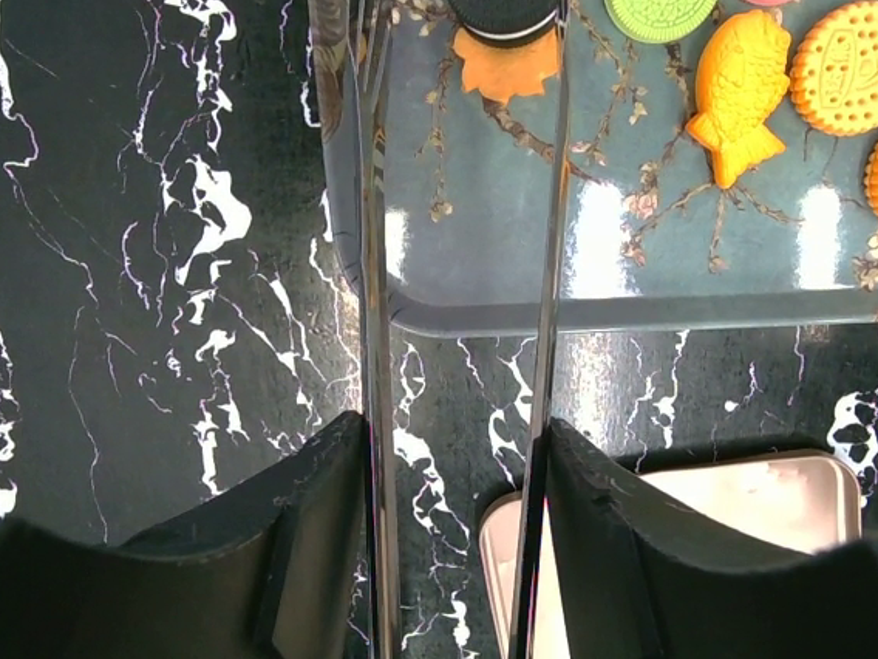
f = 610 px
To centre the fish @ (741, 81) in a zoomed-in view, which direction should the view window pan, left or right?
Right.
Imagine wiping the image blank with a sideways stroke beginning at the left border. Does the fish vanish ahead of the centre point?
No.
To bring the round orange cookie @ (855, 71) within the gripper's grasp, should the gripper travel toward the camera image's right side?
Yes.
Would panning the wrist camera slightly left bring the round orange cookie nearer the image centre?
No.
